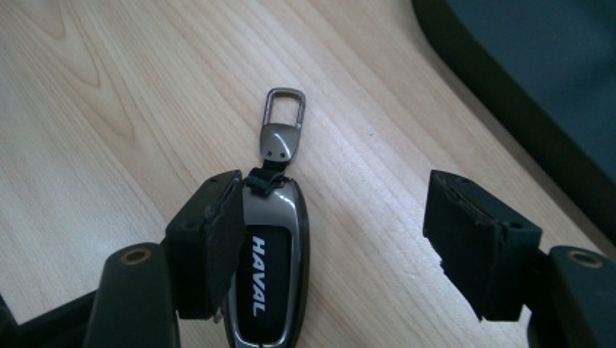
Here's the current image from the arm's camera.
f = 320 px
Checking: how far is the spot at 353,122 from my camera right now in cm? Digits only. 17.5
Between the spot at 153,152 and the fob near 270,254, which is further from where the shot was taken? spot at 153,152
camera distance: the spot at 265,181 less than the spot at 548,51? yes
Report the point-to-point distance between the fob near 270,254 and the spot at 53,287. Answer in cm. Digits only. 11.8
